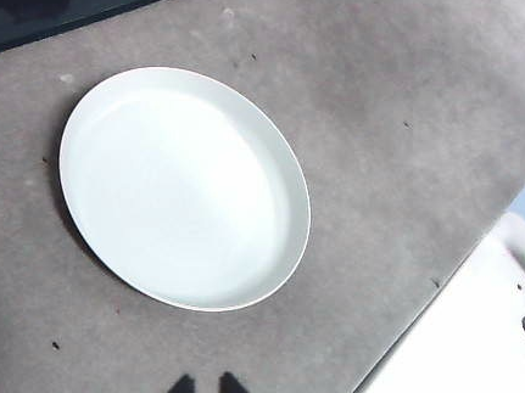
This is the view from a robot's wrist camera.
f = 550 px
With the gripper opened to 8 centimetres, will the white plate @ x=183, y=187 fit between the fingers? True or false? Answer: false
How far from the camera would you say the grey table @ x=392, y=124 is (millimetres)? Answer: It's about 528 millimetres away.
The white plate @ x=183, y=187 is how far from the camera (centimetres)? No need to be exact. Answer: Estimated at 40 centimetres.
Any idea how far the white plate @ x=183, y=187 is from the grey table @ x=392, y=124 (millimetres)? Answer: Looks like 246 millimetres.
